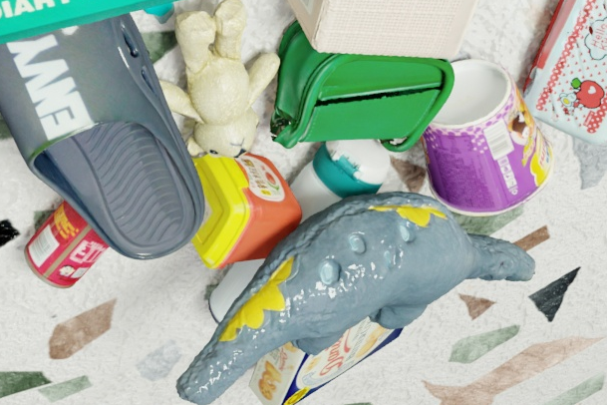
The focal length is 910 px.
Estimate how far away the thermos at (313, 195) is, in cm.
82.7
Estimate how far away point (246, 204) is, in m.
0.719
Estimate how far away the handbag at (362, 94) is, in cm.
72.7
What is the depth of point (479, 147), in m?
0.735
